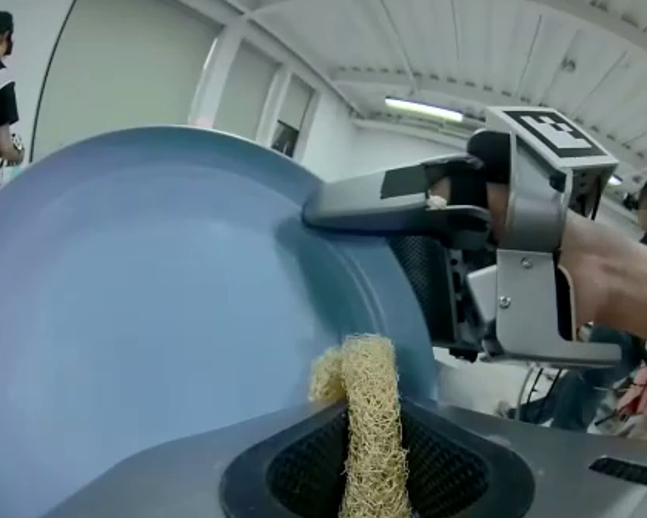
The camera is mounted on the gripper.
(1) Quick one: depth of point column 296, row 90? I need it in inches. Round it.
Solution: 132 inches
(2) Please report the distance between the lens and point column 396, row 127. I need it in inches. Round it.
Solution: 157 inches
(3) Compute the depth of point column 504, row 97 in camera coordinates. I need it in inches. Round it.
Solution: 82 inches
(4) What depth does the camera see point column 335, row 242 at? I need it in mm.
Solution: 152 millimeters
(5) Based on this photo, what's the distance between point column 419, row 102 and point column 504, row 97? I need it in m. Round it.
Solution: 1.18 meters
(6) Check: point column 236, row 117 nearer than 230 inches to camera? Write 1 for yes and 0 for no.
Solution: 1
